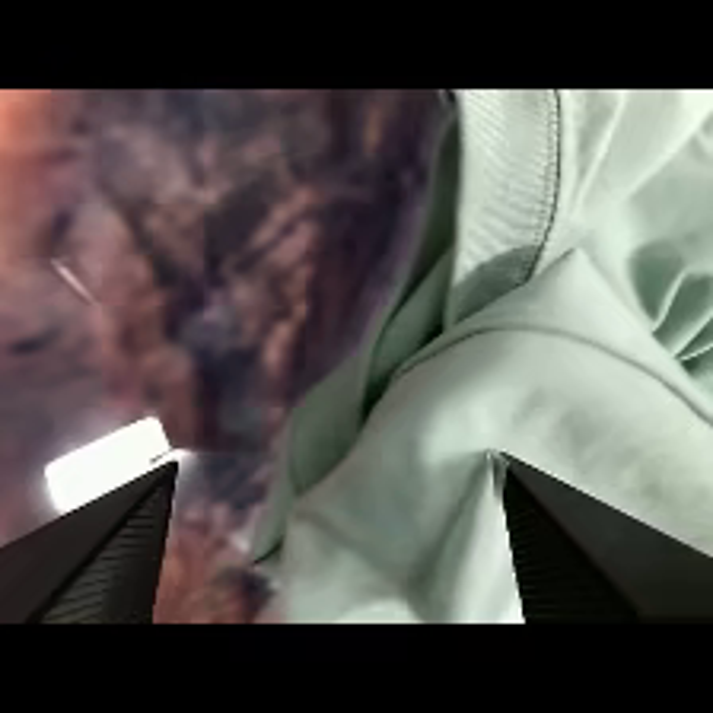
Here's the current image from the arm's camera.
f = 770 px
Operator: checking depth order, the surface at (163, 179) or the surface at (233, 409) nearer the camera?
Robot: the surface at (163, 179)
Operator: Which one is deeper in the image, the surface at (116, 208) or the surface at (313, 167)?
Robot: the surface at (313, 167)
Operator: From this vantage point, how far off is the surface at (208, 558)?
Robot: around 23.3 centimetres
